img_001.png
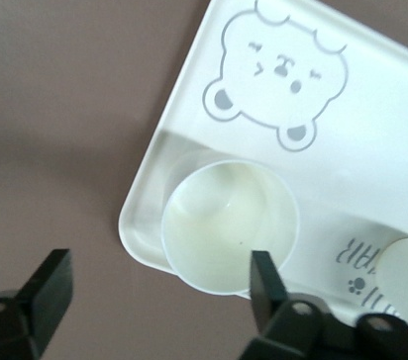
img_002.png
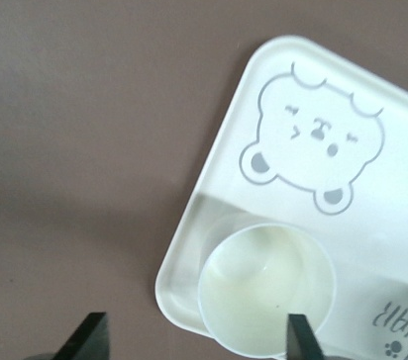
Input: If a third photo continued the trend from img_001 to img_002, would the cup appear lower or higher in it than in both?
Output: lower
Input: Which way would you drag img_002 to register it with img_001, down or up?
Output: up
